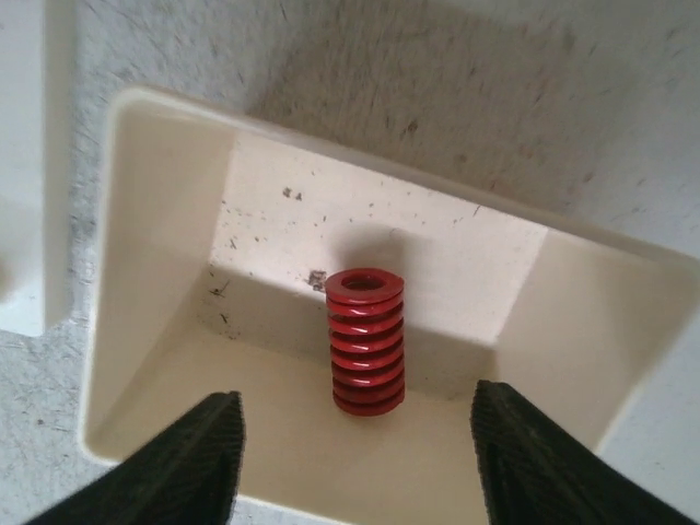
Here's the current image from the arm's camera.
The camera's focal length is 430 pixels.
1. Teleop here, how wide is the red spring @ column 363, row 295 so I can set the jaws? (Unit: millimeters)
I'd estimate 27 millimeters.
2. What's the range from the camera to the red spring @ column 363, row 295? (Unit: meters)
Estimated at 0.149 meters.
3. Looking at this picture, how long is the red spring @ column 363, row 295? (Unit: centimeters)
Roughly 5.6 centimeters.
